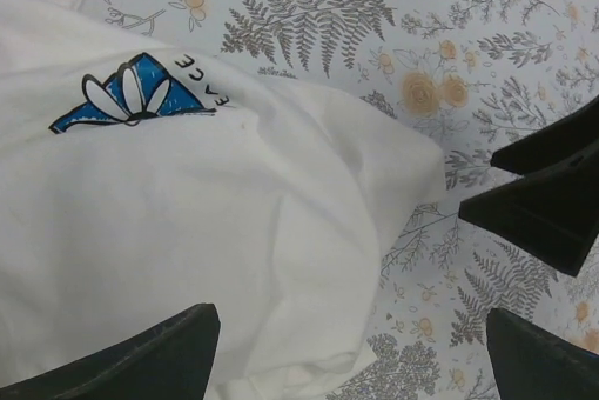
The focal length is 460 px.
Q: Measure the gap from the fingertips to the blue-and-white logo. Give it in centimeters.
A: 20.4
